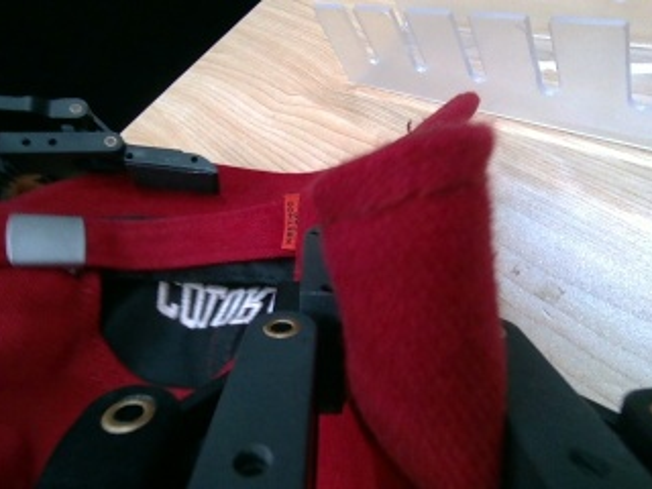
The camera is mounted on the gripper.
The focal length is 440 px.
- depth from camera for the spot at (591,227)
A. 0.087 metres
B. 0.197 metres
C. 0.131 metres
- B.
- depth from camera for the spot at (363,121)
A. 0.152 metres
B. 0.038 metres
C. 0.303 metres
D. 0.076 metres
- C.
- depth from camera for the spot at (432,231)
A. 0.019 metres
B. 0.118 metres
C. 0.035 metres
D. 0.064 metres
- D.
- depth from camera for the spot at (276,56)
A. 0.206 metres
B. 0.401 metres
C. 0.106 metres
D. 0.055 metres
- B.
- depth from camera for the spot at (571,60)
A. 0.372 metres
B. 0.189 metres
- B.
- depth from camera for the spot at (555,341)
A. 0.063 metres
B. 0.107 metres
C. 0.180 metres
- C.
